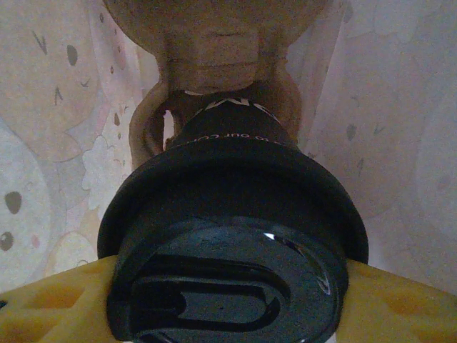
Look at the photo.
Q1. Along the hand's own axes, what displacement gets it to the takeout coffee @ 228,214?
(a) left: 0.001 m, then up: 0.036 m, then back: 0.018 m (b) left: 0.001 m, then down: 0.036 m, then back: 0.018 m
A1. a

